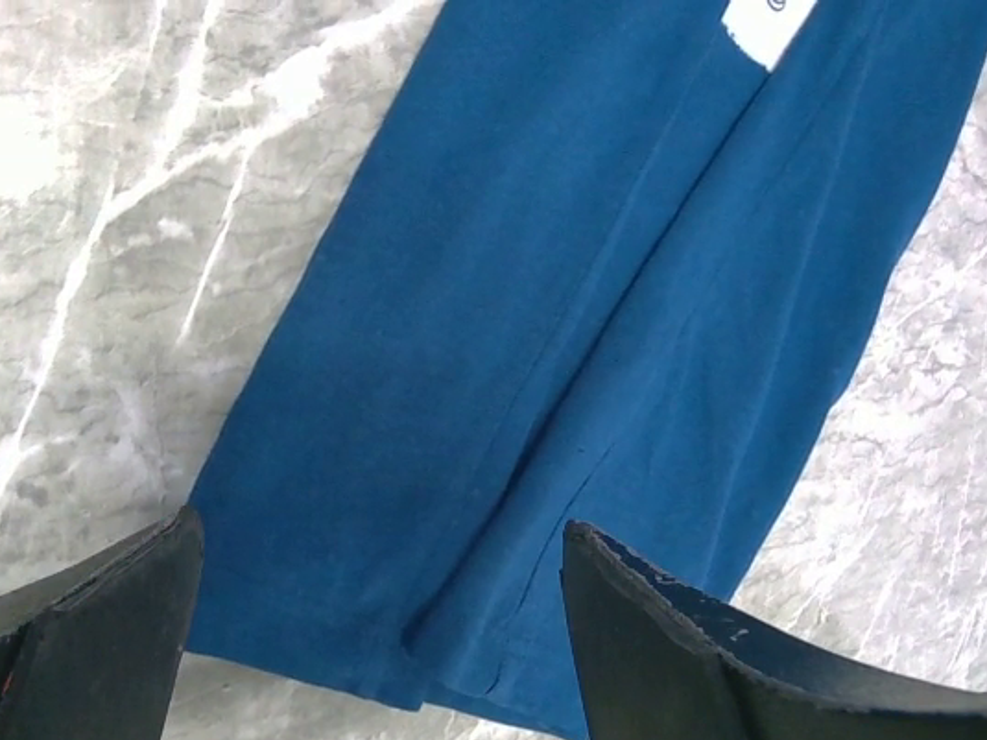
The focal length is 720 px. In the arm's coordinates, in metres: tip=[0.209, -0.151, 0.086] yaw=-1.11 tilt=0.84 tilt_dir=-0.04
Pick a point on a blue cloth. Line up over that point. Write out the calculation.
Blue cloth: at (589, 296)
Spot straight below the gripper: (271, 469)
Offset right in the image ≈ 0.110 m
Offset up in the image ≈ 0.054 m
Image right, in the arm's axes = (cos(yaw), sin(yaw)) = (cos(-1.11), sin(-1.11)) = (0.445, -0.896)
Image up, in the arm's axes = (-sin(yaw), cos(yaw)) = (0.896, 0.445)
Move = offset right × image right + offset up × image up = 0.110 × (0.445, -0.896) + 0.054 × (0.896, 0.445) = (0.097, -0.075) m
Goal = tip + move = (0.209, -0.151) + (0.097, -0.075) = (0.306, -0.226) m
Distance to move = √(0.097² + (-0.075)²) = 0.123 m
Lined up already (within 0.02 m)? 0.123 ≥ 0.02, so no
